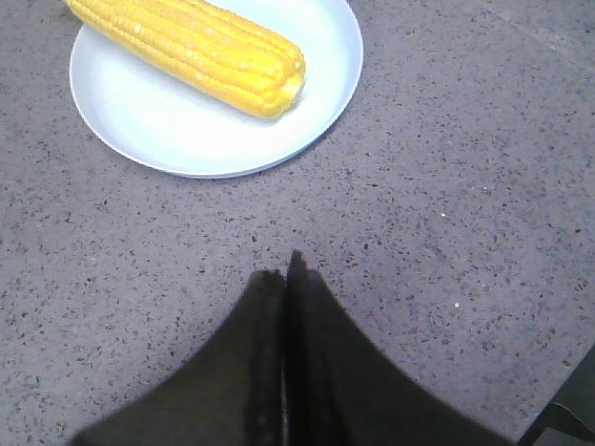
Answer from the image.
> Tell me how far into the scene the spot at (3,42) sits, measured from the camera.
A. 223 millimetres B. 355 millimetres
B
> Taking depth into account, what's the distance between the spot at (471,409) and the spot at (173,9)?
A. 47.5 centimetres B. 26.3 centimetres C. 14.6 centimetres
B
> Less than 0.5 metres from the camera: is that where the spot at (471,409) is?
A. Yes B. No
A
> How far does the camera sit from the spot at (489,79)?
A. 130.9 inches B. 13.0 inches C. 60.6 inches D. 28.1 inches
B
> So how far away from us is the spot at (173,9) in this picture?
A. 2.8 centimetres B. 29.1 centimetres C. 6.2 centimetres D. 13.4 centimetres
B
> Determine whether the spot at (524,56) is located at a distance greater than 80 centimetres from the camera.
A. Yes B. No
B
